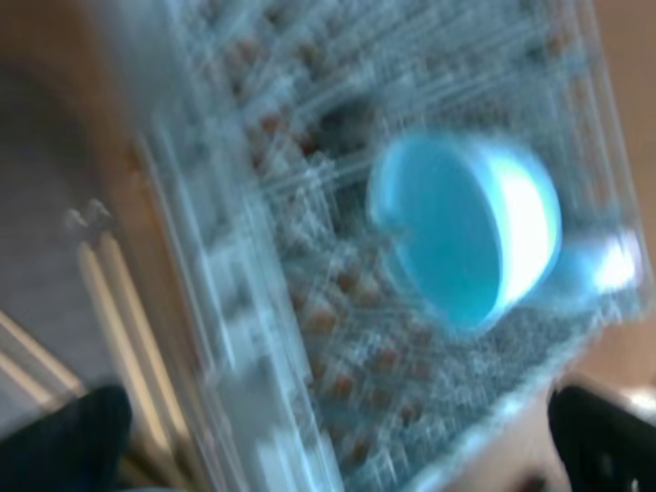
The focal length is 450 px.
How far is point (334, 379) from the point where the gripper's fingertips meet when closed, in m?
0.25

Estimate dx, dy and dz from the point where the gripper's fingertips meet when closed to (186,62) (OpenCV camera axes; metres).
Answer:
(-0.072, -0.124, 0.125)

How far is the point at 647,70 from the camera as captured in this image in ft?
2.00

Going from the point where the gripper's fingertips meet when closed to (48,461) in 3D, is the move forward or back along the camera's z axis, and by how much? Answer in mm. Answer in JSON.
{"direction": "back", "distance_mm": 25}

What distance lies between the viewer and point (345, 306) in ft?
1.14

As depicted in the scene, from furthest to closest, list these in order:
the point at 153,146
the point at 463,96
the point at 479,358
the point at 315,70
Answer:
the point at 463,96
the point at 479,358
the point at 315,70
the point at 153,146

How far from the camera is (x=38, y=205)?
0.794ft

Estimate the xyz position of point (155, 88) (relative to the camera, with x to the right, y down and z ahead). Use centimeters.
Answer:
(-9.6, -8.8, 25.0)

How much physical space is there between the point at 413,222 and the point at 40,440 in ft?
0.75

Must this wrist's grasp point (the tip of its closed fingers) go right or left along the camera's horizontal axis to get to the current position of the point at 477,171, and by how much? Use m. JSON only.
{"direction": "right", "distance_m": 0.074}

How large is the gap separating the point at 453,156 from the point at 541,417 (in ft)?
1.46

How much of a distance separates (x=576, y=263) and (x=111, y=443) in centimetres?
43.4

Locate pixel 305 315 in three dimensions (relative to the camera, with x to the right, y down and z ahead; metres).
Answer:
(-0.016, 0.051, 0.329)

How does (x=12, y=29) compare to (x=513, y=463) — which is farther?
(x=513, y=463)

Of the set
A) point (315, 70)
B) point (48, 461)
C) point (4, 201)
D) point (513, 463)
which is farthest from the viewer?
point (513, 463)

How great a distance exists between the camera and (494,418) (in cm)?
39.3

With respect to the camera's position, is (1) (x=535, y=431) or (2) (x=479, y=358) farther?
(1) (x=535, y=431)

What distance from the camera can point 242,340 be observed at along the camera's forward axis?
10.27 inches

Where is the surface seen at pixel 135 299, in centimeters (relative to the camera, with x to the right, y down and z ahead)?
(-11.3, 3.2, 26.6)

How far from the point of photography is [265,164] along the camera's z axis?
31.7 cm

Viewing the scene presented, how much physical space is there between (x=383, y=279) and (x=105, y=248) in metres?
0.21

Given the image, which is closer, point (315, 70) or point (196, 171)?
point (196, 171)

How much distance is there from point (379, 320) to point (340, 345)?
0.04 meters

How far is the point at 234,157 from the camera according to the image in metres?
0.23

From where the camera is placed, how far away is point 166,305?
0.27m

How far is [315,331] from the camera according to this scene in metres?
0.33

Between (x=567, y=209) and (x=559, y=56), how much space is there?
0.599 feet
